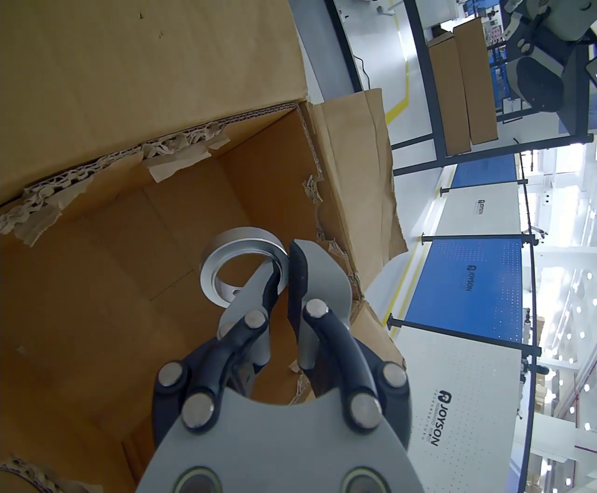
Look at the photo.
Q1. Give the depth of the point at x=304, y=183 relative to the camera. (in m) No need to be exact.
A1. 0.24 m

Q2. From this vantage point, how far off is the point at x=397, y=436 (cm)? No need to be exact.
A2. 5 cm

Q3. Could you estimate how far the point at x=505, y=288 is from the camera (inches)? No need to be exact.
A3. 67 in

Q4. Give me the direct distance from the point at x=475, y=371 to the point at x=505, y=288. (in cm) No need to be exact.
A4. 77 cm

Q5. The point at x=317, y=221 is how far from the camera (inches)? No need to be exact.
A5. 10 in

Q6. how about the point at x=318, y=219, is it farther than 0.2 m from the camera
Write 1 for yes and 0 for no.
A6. 1

